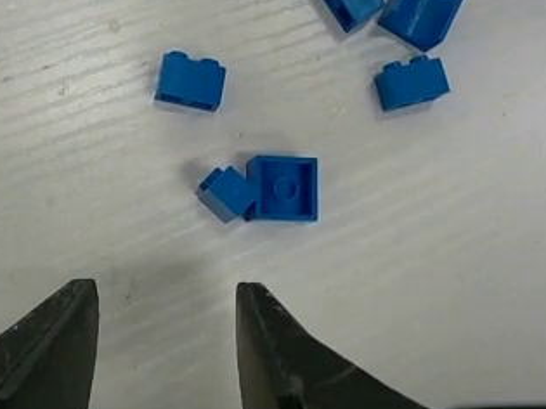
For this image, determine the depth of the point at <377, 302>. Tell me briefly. The point at <377, 302> sits about 0.178 m away.
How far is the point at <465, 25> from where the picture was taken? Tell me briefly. 0.194 m from the camera.
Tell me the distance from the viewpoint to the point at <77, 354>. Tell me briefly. It's 0.123 m away.
